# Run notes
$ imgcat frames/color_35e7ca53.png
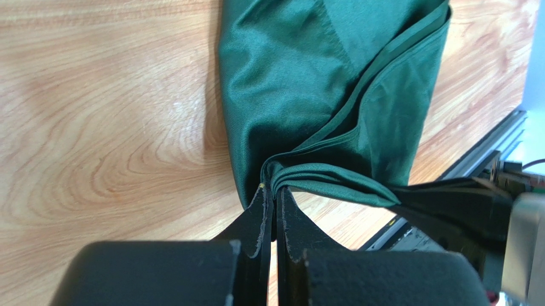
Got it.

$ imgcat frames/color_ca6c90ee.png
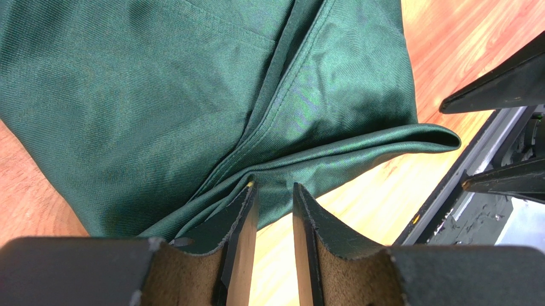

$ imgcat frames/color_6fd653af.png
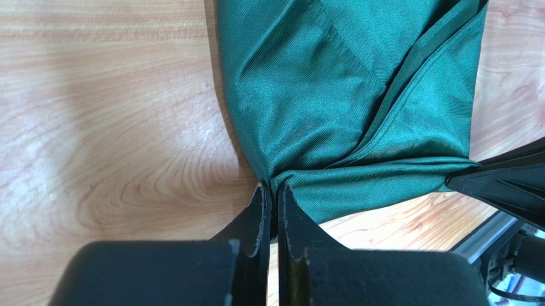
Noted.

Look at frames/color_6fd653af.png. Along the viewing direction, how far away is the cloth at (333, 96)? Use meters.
about 0.173 m
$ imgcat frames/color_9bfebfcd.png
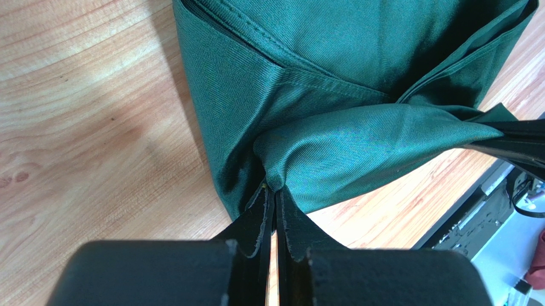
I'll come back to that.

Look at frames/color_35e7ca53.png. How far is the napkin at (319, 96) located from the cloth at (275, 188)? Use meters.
about 0.092 m
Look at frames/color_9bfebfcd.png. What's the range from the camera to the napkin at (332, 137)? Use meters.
about 0.141 m
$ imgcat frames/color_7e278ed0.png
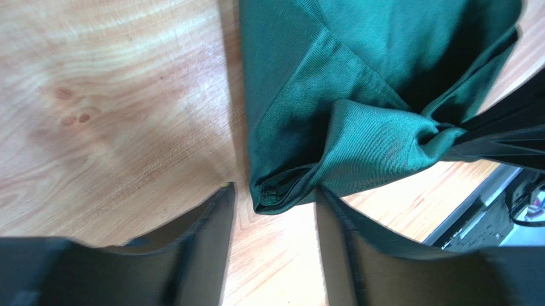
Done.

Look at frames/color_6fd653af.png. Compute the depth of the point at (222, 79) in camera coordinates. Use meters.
about 0.130 m
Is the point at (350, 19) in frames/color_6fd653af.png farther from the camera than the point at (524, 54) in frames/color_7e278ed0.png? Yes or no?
no
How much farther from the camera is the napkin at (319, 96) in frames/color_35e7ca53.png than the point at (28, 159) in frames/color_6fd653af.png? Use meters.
0.102 m
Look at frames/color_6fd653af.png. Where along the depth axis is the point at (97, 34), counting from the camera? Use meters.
about 0.101 m
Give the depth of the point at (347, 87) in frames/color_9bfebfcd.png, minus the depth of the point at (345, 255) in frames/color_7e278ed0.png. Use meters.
0.076 m
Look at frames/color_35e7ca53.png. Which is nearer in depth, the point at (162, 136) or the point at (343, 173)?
the point at (162, 136)
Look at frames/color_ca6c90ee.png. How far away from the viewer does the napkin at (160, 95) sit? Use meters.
about 0.127 m
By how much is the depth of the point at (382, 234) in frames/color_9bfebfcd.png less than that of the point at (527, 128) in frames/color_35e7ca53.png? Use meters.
0.393 m
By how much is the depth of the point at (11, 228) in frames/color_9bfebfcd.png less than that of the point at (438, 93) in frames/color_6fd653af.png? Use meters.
0.134 m
